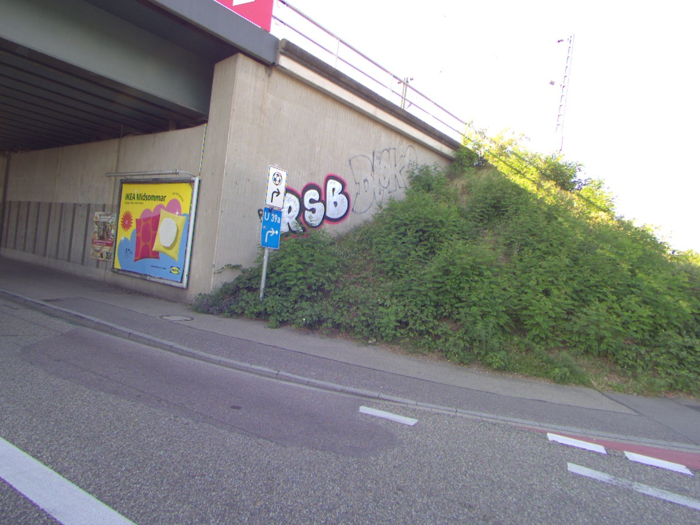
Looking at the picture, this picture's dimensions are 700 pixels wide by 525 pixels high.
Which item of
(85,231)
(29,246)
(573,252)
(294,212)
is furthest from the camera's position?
(29,246)

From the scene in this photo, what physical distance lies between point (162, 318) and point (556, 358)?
7689 mm

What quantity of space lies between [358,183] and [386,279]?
447 cm

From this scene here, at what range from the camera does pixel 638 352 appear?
822 centimetres

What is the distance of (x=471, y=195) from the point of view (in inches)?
569

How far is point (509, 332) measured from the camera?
8.51 m

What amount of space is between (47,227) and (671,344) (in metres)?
19.3

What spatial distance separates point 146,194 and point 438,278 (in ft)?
27.7

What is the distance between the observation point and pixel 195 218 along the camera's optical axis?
35.6ft

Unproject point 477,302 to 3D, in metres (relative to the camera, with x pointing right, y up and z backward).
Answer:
(2.47, -0.76, -8.49)

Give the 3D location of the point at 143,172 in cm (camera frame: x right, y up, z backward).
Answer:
(-609, 255, -1249)

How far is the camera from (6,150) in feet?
66.2

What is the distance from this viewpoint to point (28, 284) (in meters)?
11.2

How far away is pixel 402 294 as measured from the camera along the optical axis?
30.7 feet

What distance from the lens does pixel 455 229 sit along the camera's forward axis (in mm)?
11136

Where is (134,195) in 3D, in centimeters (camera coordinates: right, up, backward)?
(-631, 189, -1236)

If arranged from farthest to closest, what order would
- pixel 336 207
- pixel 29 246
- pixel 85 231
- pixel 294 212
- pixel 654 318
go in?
pixel 29 246 > pixel 85 231 > pixel 336 207 > pixel 294 212 > pixel 654 318

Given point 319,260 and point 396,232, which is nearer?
point 319,260

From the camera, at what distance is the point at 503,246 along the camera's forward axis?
9956 millimetres

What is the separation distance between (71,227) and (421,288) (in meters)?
12.7

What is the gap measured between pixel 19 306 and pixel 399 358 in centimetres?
816

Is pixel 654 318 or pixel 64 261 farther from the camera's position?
pixel 64 261

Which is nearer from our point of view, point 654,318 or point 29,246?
point 654,318
